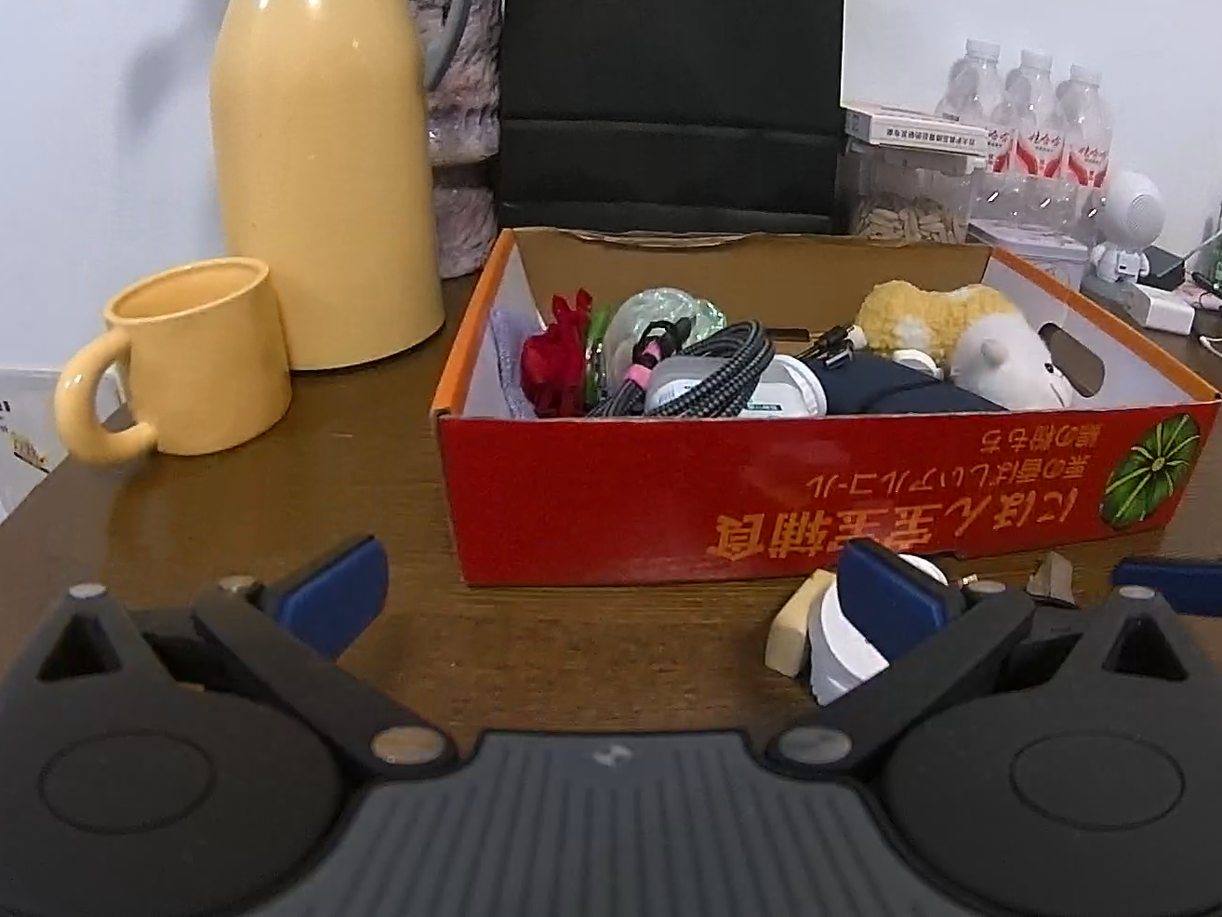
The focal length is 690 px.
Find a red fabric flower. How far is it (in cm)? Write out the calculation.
Pixel: (553, 360)
Edge pixels: (522, 350), (584, 355)
Apparent size = sqrt((584 - 522)^2 + (355 - 350)^2) = 62 px
Physical size ≈ 2.8 cm
Distance = focal length * physical size / apparent size = 690 * 2.8 / 62 = 31.2 cm
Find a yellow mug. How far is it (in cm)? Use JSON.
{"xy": [192, 339], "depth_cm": 28.2}
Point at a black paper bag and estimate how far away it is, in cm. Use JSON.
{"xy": [671, 16], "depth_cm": 45.6}
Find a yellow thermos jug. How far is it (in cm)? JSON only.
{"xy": [315, 79], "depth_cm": 32.5}
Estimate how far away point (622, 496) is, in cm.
21.7
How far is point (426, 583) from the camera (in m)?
0.238
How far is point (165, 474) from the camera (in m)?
0.291
